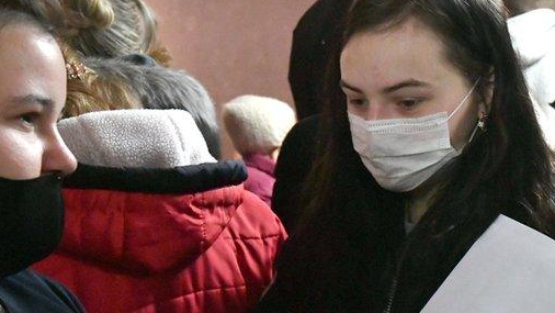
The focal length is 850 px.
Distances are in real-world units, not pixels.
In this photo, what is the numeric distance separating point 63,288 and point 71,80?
435 millimetres

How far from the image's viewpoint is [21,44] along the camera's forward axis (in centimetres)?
88

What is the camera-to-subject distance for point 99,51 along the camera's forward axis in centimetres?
182

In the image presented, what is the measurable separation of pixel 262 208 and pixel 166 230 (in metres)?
0.28

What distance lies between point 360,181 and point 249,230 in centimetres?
21

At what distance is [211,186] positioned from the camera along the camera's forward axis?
3.87 feet

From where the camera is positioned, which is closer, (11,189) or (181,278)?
(11,189)

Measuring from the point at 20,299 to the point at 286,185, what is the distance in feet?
2.41

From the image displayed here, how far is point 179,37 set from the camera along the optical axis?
17.1 feet

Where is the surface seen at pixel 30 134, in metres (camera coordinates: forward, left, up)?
(0.88, 0.25, 0.02)

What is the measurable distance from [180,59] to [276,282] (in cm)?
411

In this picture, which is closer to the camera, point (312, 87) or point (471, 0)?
point (471, 0)

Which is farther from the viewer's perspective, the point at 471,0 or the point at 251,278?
the point at 251,278

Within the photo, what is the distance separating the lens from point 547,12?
243 cm

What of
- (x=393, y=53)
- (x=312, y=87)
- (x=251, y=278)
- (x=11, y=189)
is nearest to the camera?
(x=11, y=189)

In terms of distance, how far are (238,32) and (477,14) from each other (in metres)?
4.50

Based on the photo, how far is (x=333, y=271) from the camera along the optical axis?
1.16 metres

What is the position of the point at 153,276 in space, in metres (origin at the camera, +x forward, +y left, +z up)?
(1.18, 0.17, -0.17)

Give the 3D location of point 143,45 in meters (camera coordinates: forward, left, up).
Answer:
(1.97, 0.30, 0.25)

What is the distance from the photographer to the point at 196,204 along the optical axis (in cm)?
117

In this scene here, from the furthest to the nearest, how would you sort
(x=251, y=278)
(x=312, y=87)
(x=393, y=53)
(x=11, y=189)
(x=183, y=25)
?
(x=183, y=25), (x=312, y=87), (x=251, y=278), (x=393, y=53), (x=11, y=189)

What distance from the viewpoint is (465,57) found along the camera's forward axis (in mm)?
1105

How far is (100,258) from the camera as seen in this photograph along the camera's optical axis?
1.16m
